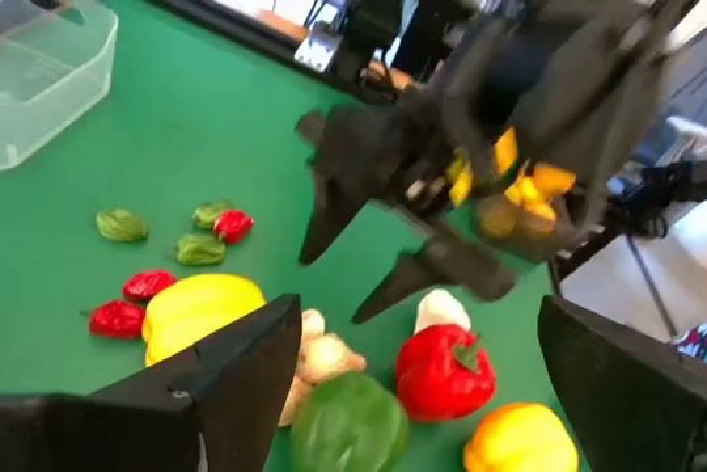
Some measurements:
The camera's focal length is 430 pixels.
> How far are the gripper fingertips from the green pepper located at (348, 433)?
Approximately 195 millimeters.
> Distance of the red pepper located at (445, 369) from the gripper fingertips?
That's about 234 millimeters.
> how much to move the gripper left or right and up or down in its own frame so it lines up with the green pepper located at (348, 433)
You'd move 31 millimeters to the left and 154 millimeters down.
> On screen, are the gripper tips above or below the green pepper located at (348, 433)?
The gripper tips appear above the green pepper located at (348, 433) in the image.
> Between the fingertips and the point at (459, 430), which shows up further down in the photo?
The point at (459, 430) is further down in the photo.
